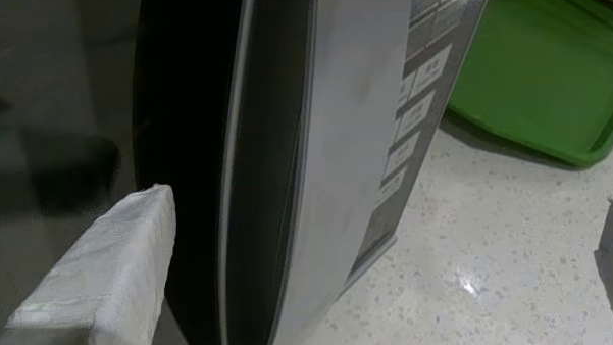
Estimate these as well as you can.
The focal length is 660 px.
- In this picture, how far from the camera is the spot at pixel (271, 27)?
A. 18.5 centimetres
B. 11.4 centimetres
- B
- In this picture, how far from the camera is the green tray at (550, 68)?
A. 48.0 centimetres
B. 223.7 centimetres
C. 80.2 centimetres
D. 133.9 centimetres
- A
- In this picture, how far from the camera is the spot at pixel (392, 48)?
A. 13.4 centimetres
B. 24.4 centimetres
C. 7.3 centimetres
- A
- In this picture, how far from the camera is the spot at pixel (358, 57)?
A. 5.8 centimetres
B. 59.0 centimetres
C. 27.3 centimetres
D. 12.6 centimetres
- D
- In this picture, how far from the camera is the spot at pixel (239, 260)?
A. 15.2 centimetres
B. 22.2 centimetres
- A
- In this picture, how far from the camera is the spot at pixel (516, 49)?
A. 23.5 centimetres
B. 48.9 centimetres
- B
